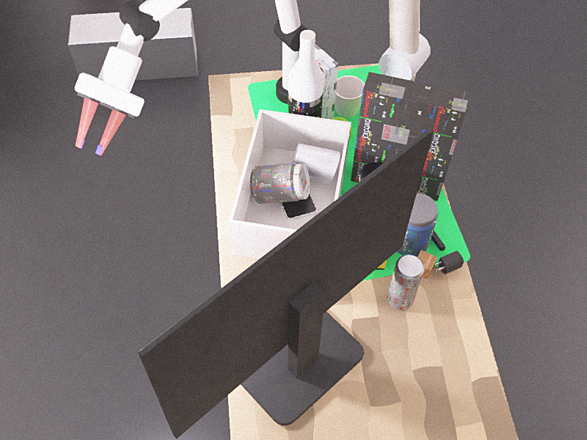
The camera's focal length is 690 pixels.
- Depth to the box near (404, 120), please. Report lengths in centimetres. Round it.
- 135 cm.
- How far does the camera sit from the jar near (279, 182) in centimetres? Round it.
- 143 cm.
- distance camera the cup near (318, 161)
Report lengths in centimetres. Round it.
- 148 cm.
